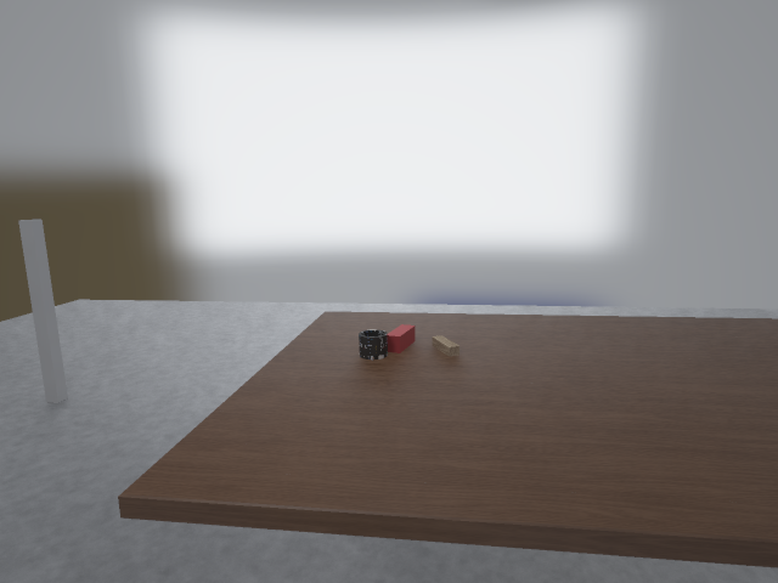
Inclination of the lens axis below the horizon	11°
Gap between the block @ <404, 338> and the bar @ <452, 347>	1.8 inches
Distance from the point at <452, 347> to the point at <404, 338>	4.2 inches
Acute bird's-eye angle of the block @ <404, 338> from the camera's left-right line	67°
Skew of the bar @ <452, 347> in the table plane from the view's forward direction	19°
